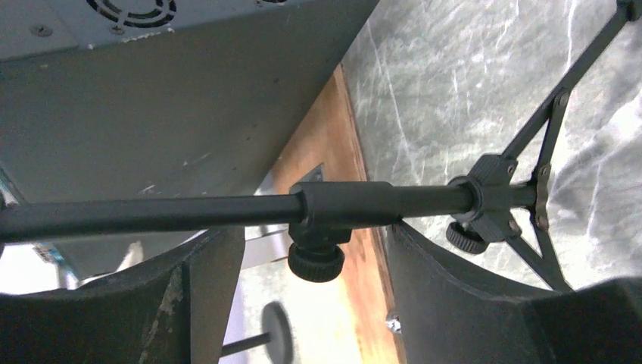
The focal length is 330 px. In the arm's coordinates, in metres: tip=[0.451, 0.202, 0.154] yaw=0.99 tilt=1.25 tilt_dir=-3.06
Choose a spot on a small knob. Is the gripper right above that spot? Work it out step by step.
Small knob: pixel (462, 238)
Spot straight below the gripper: (506, 206)
Error right in the picture ≈ 0.018 m, ignoring height (the point only appears left of the landing spot because of the viewpoint)
Error up in the picture ≈ -0.012 m
Picture right, in the arm's axes = (cos(yaw), sin(yaw)) = (cos(0.99), sin(0.99)) = (0.549, 0.836)
Picture up, in the arm's axes = (-sin(yaw), cos(yaw)) = (-0.836, 0.549)
Move = error right · picture right + error up · picture up = 0.018 · (0.549, 0.836) + (-0.012) · (-0.836, 0.549) = (0.020, 0.008) m
Target = tip + move = (0.451, 0.202) + (0.020, 0.008) = (0.471, 0.210) m
Length of the move = √(0.020² + 0.008²) = 0.022 m
Lined up (within 0.02 m)? 0.022 ≥ 0.02, so no
